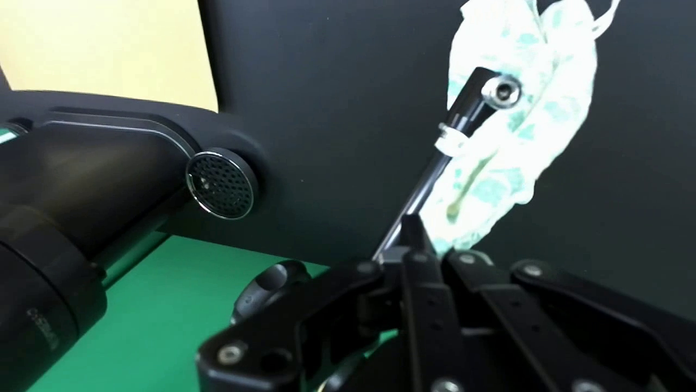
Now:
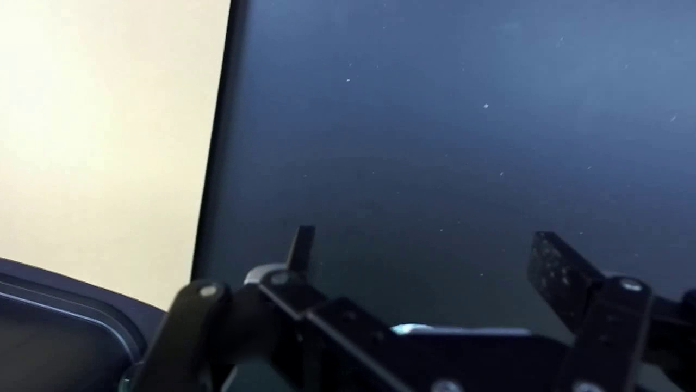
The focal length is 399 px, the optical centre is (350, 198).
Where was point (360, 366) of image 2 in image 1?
on the gripper
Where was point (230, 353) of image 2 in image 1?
on the gripper
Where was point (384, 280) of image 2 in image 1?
[395, 20]
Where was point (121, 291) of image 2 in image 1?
[161, 99]
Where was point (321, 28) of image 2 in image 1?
out of view
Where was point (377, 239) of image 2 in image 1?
out of view
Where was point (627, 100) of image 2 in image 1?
out of view
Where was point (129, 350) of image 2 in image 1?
[185, 151]
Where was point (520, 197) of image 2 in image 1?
out of view
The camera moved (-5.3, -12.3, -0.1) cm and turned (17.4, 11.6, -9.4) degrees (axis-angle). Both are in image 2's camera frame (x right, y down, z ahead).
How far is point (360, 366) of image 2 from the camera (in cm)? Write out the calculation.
Same point in image 1: it moves with the camera, so can't triangulate
Estimated depth ≈ 8.0 cm
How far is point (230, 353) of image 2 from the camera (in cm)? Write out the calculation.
Same point in image 1: it moves with the camera, so can't triangulate
Estimated depth ≈ 11.3 cm
